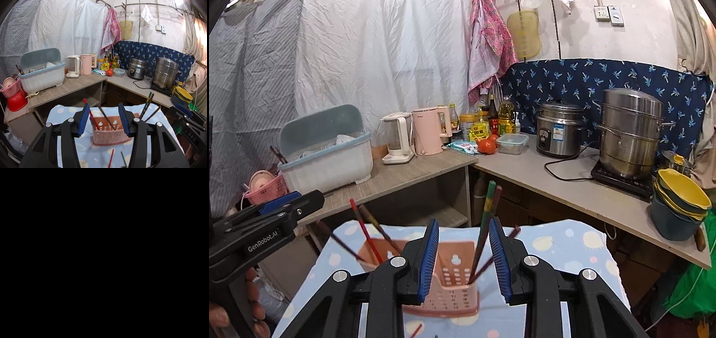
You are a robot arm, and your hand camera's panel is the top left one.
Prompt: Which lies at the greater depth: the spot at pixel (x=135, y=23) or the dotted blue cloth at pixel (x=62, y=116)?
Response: the spot at pixel (x=135, y=23)

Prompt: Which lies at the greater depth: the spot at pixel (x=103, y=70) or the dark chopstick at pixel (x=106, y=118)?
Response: the spot at pixel (x=103, y=70)

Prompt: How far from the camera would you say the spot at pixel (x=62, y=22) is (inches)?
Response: ~22.2 inches

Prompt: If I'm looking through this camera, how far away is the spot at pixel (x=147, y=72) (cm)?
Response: ~114.6 centimeters

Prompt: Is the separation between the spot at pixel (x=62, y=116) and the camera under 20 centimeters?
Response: no

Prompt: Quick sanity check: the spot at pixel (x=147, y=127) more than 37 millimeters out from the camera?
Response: yes

